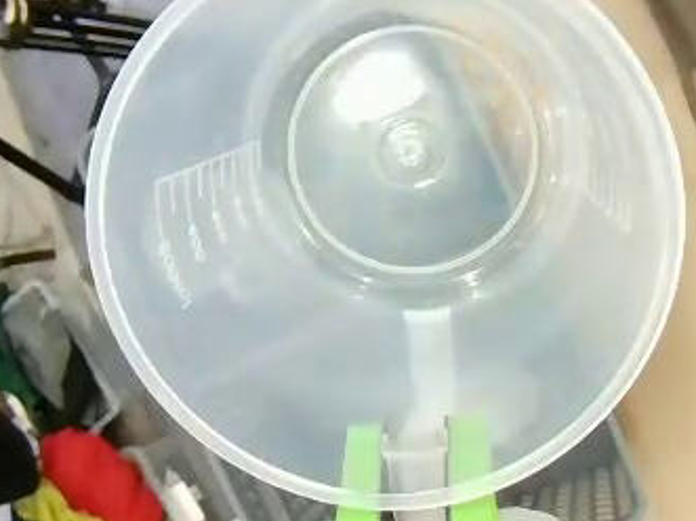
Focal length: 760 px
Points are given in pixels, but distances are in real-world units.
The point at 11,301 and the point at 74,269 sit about 0.183 m from each other.
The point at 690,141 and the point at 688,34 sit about 0.087 m from each other.
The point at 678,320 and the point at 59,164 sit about 1.649 m from each other.
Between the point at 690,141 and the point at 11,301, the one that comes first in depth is the point at 690,141.
